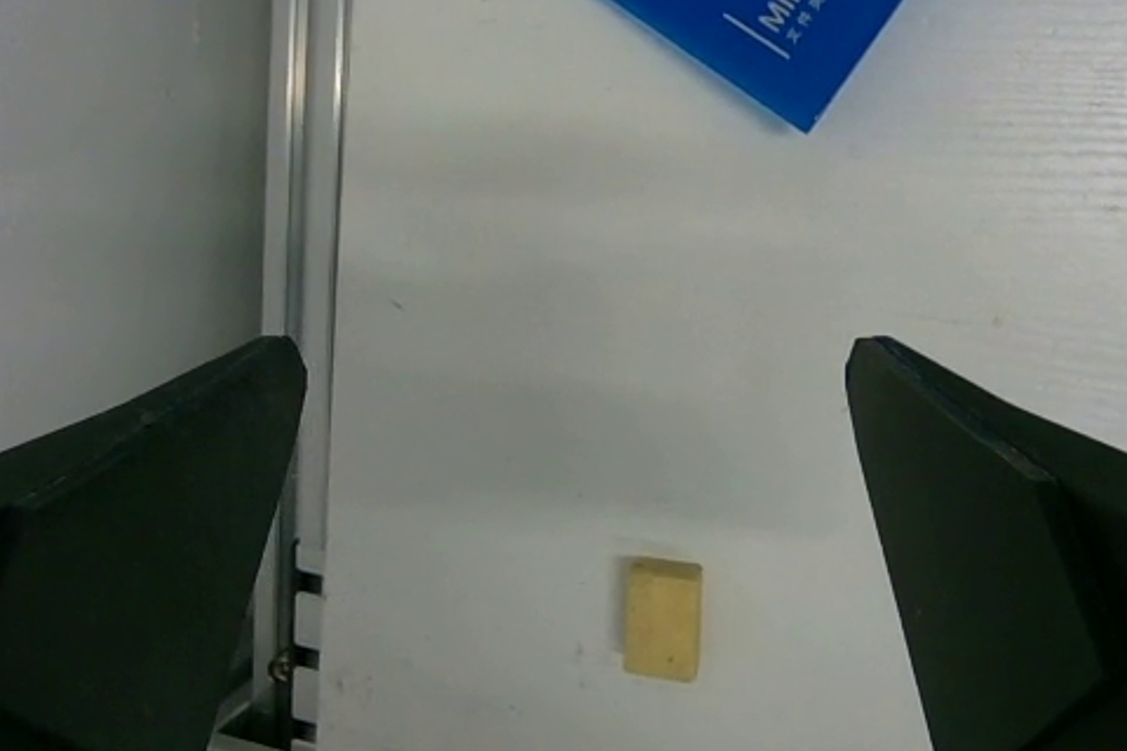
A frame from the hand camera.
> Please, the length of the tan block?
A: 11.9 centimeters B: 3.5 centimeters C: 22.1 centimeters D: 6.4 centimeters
B
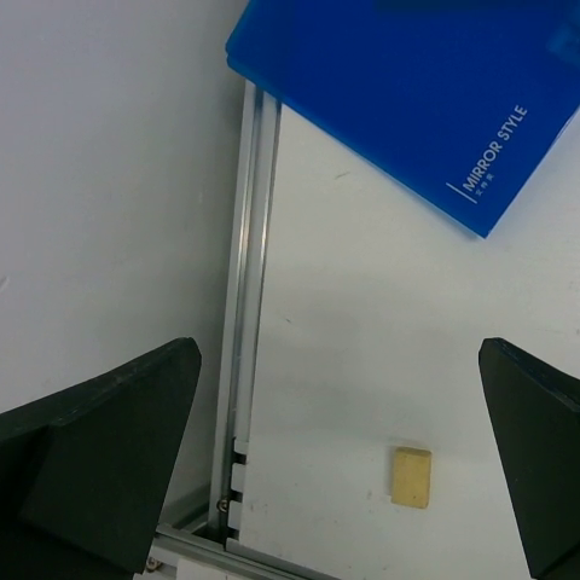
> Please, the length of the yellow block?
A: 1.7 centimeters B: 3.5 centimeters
B
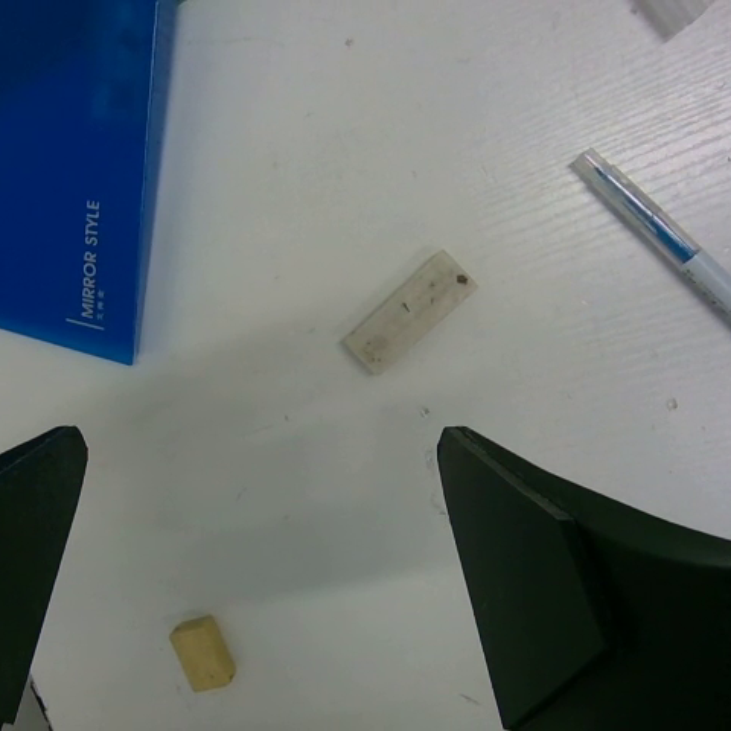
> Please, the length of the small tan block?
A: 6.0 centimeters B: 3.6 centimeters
B
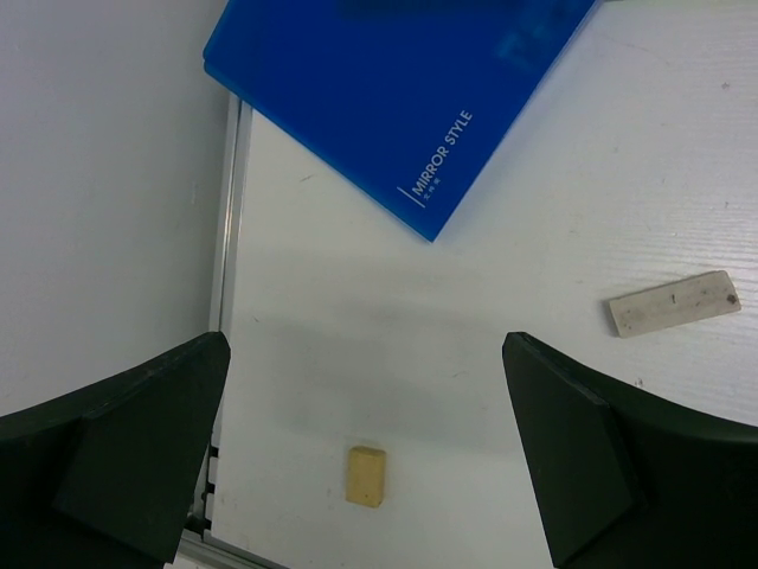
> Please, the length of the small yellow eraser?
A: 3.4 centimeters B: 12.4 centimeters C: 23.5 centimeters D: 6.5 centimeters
A
